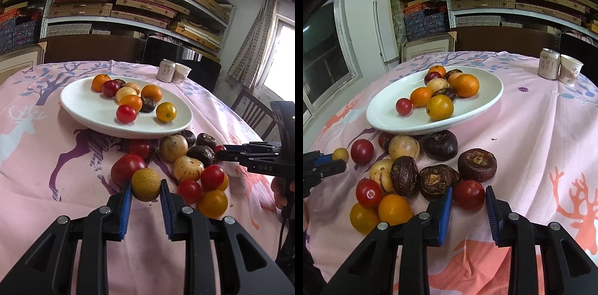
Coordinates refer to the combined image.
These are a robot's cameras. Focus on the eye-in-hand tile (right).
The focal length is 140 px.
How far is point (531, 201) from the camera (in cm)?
12.3
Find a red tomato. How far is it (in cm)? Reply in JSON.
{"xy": [469, 194], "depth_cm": 11.8}
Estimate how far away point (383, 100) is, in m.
0.241
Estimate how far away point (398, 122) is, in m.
0.204
